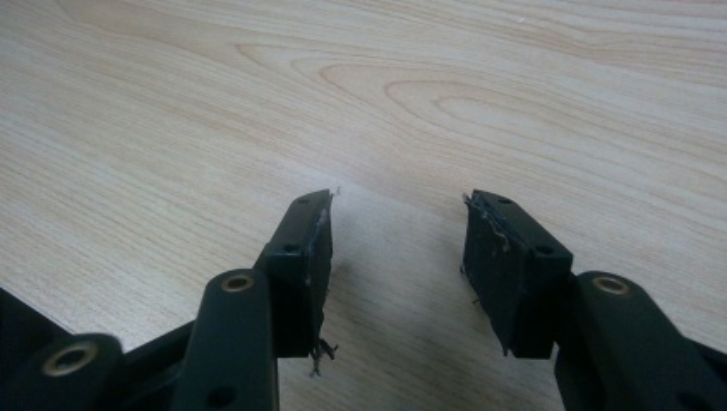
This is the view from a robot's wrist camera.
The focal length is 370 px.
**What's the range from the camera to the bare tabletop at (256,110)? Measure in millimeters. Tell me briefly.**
The z-distance from the camera to the bare tabletop at (256,110) is 152 mm.

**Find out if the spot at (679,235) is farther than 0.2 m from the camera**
no

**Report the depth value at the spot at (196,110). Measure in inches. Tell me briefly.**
The spot at (196,110) lies at roughly 6.1 in from the camera.

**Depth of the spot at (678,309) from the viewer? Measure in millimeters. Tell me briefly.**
The estimated depth of the spot at (678,309) from the camera is 102 mm.

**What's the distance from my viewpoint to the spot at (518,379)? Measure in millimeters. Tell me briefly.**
The distance between the lens and the spot at (518,379) is 97 mm.

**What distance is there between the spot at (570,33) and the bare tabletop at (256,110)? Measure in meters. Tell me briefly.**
The straight-line distance between the spot at (570,33) and the bare tabletop at (256,110) is 0.137 m.

